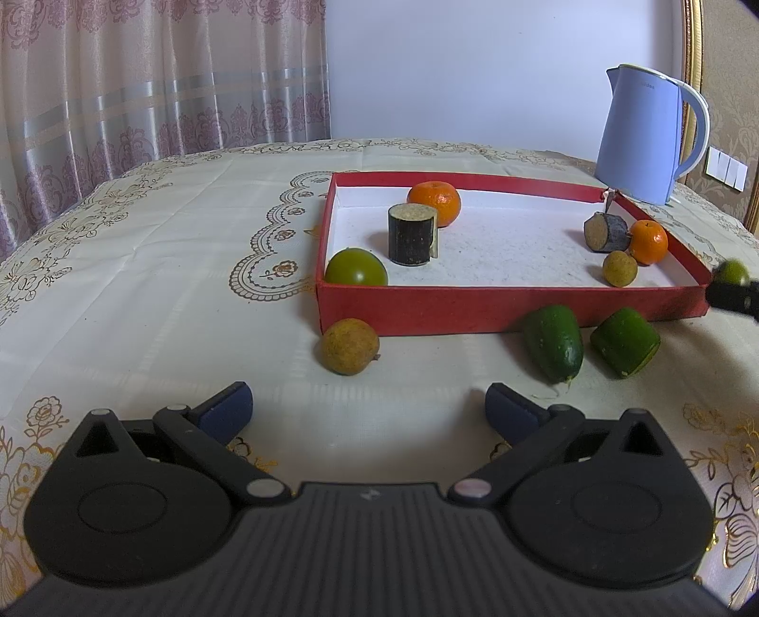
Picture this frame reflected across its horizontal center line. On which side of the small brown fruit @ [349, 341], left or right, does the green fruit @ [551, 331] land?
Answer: Right
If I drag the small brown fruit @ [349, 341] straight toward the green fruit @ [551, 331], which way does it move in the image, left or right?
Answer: Right
